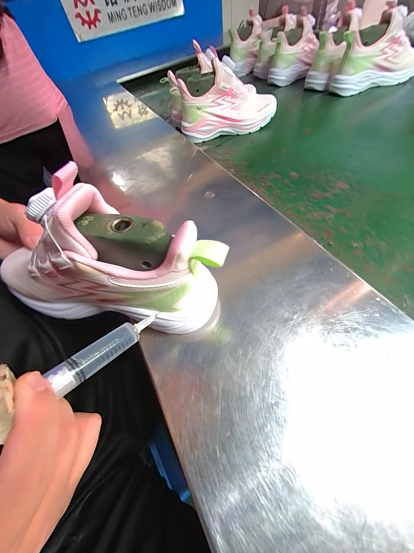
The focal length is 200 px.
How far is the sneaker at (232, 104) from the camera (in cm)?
45.7
